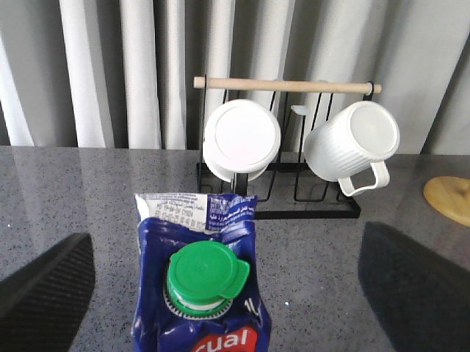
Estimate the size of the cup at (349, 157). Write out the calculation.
Actual size ≈ 11.3 cm
Edge pixels: (321, 177), (396, 125)
Size in pixels = sqrt((396 - 321)^2 + (177 - 125)^2) = 91 px
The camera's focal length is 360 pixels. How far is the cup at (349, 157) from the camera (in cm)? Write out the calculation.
Distance from the camera = focal length * actual size / size in pixels = 360 * 11.3 / 91 = 44.7 cm
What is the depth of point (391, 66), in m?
0.629
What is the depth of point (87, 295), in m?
0.091
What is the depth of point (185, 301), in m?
0.149
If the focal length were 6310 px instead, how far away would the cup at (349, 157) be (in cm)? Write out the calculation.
Distance from the camera = focal length * actual size / size in pixels = 6310 * 11.3 / 91 = 783.5 cm
